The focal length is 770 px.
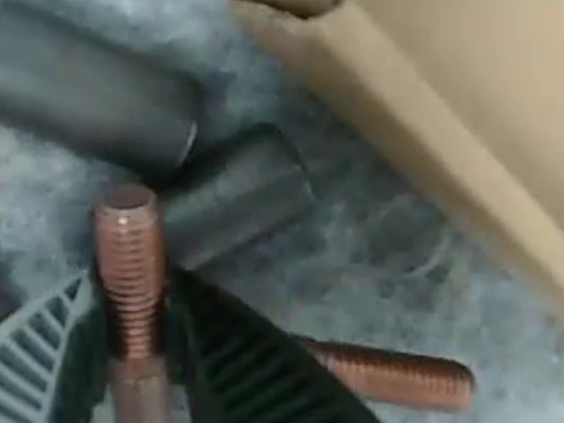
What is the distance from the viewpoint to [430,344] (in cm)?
15.3

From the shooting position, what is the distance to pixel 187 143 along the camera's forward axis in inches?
4.75

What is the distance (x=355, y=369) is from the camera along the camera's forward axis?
0.138m

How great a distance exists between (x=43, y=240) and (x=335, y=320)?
0.056 meters

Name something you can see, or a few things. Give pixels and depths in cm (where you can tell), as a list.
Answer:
- copper bolt [133, 374]: 12.0 cm
- box wall [454, 186]

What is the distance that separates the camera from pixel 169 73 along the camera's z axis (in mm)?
121

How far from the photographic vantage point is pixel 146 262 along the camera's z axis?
0.114m

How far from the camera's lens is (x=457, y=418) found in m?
0.158

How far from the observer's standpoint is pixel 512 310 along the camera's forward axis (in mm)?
155

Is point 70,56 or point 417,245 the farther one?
point 417,245

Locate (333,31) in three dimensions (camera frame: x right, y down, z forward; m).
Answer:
(0.006, -0.022, 0.097)

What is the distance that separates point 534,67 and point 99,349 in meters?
0.095

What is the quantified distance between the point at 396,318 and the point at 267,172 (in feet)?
0.141

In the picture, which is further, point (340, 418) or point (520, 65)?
point (520, 65)

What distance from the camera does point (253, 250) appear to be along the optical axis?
0.140 meters

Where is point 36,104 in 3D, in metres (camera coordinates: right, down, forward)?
(-0.037, -0.016, 0.112)

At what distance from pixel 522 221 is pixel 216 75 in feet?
0.182
